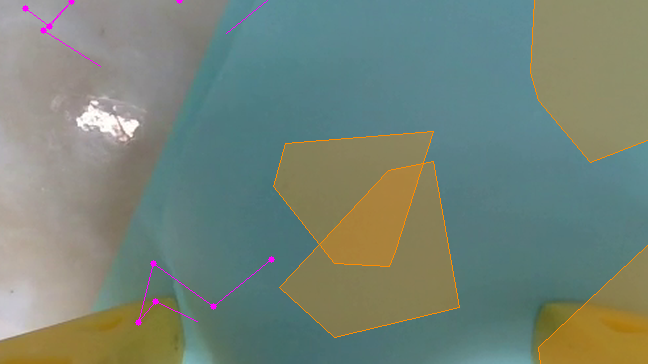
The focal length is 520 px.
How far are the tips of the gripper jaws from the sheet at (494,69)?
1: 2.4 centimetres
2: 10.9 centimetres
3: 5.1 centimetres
3: 5.1 centimetres
